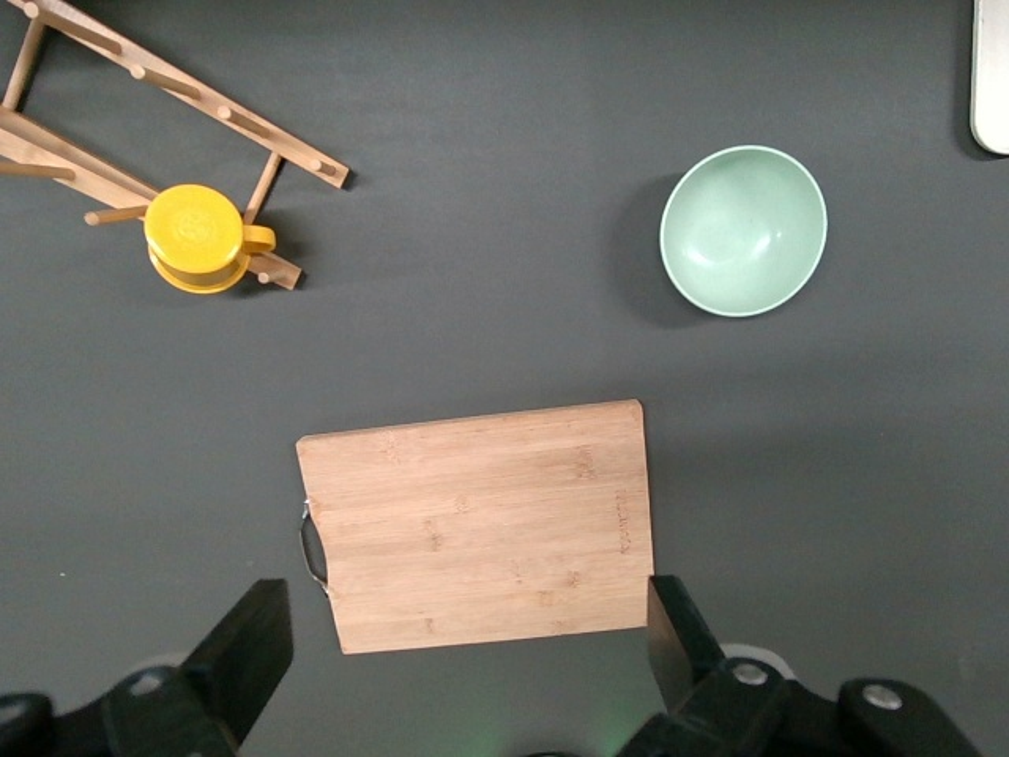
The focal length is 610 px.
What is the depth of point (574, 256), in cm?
55.1
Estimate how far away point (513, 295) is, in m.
0.56
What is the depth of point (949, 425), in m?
0.58
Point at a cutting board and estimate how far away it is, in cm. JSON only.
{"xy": [492, 527], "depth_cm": 59.9}
